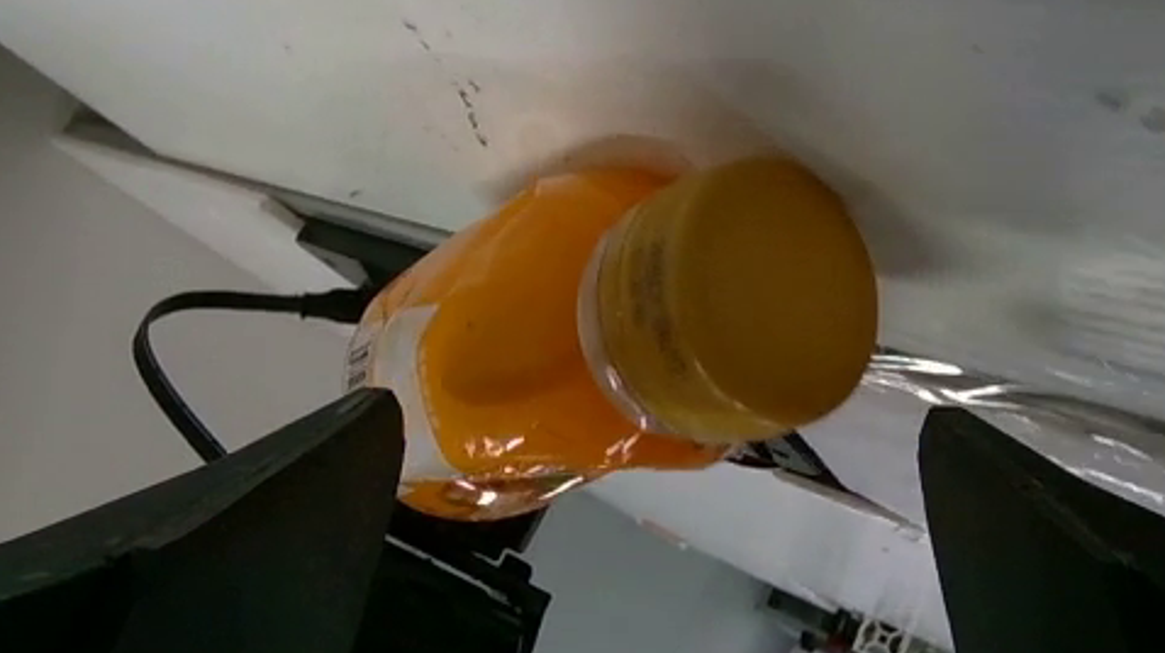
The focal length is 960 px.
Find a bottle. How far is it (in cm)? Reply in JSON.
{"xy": [632, 320], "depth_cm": 13.6}
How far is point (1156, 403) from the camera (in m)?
0.16
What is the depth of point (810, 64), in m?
0.12
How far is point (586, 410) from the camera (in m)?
0.15
